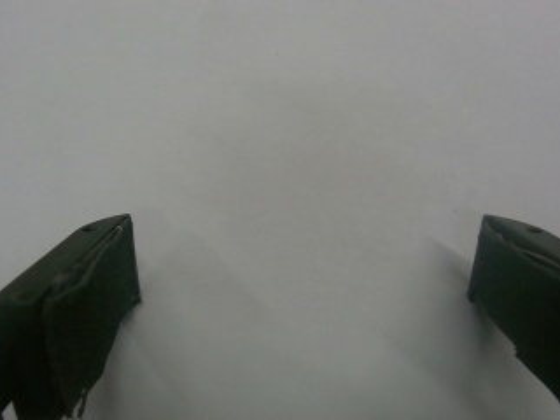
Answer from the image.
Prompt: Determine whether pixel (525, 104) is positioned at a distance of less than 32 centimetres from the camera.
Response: yes

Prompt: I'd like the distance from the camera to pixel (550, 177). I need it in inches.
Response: approximately 5 inches

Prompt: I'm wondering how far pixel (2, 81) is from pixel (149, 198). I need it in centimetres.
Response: approximately 8 centimetres

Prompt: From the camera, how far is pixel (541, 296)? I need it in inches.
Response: approximately 3 inches

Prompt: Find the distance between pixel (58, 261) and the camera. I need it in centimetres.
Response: approximately 7 centimetres

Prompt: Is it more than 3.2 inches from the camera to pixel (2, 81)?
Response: yes

